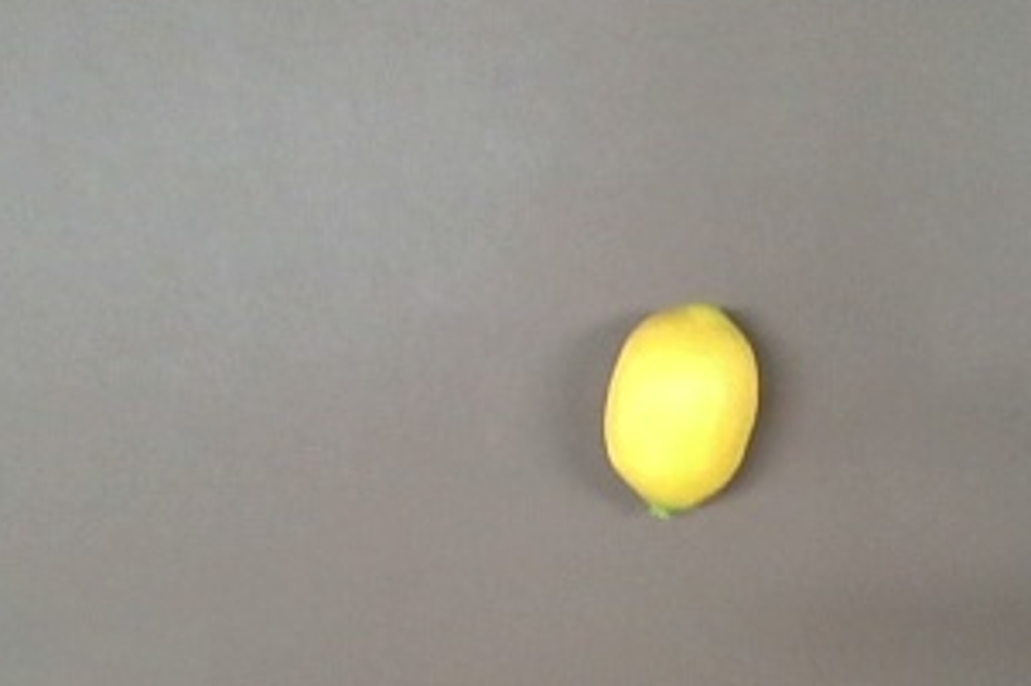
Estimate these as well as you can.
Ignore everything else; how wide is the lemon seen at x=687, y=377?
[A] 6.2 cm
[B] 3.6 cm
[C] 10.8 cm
A
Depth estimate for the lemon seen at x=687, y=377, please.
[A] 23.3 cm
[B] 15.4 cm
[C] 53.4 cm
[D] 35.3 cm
C
